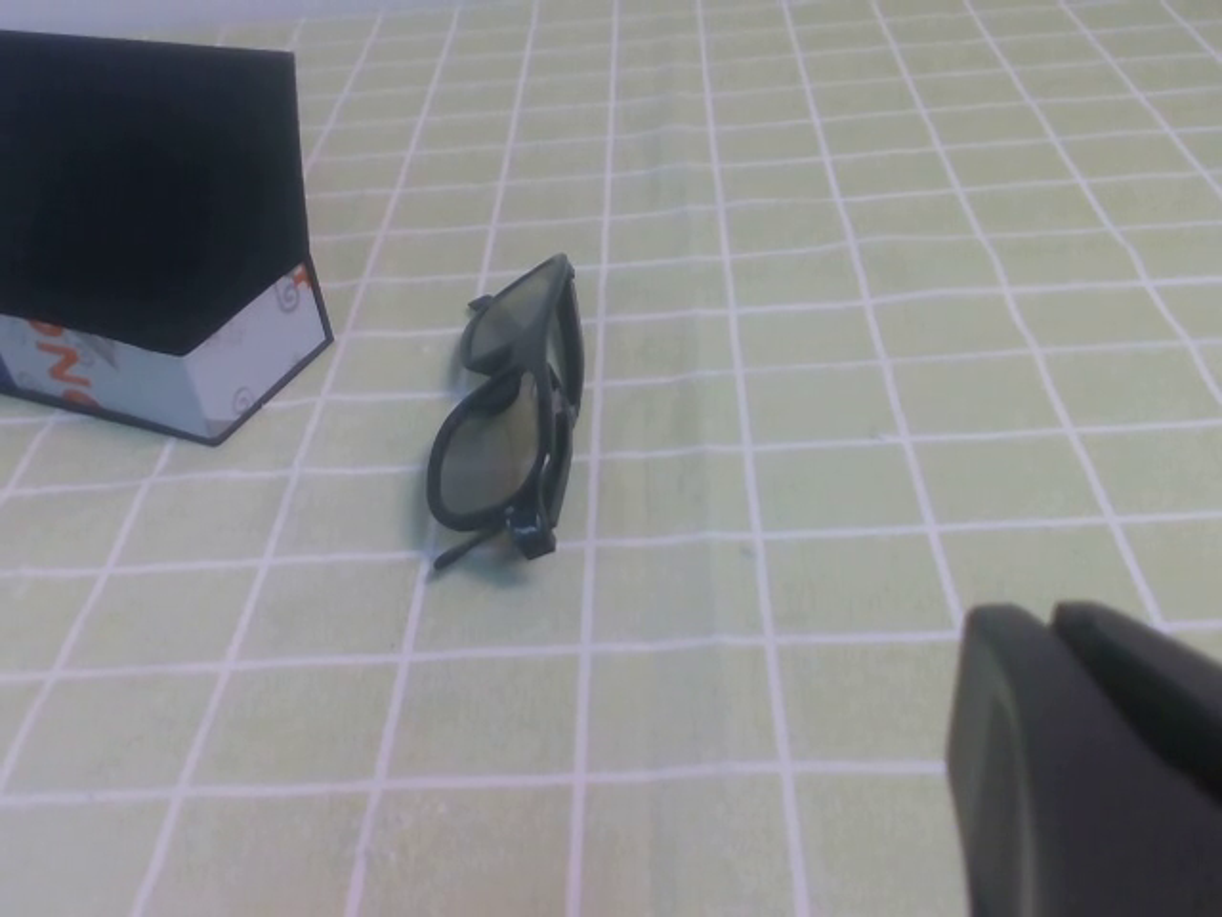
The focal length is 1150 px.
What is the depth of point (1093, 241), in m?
0.44
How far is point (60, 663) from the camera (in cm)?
32.5
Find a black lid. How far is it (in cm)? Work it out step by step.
Pixel: (155, 190)
Endpoints: (153, 42), (153, 350)
Span in the image = 350 − 42 = 308 px
Actual span ≈ 10.8 cm
Depth = focal length × actual span / span in the image = 1150 × 10.8 / 308 = 40.3 cm
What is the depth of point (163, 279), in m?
0.41
